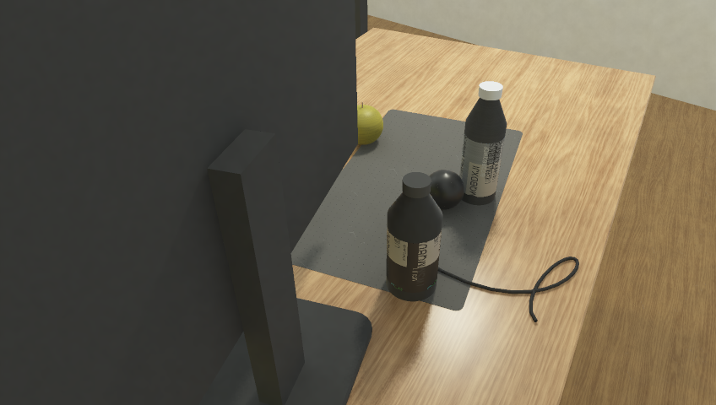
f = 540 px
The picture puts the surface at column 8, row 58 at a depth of 0.212 metres.
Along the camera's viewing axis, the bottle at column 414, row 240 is 0.580 metres out.
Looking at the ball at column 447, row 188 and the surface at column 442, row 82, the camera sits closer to the ball at column 447, row 188.
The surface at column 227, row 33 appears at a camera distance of 0.362 metres.
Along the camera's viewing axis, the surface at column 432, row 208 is 0.577 metres out.
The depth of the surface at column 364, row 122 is 0.878 metres.
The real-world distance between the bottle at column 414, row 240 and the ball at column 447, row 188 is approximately 0.179 metres.
